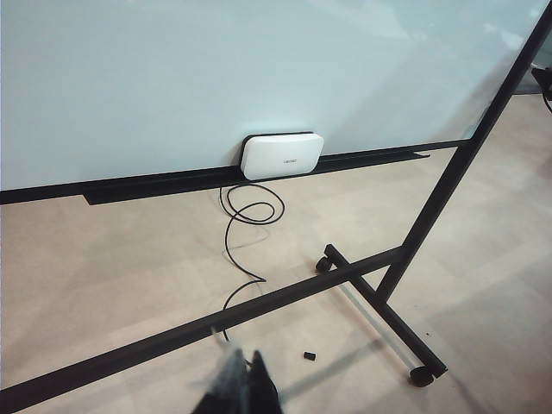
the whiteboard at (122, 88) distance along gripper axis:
13.5 in
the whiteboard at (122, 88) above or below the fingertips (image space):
Above
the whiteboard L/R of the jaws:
Left
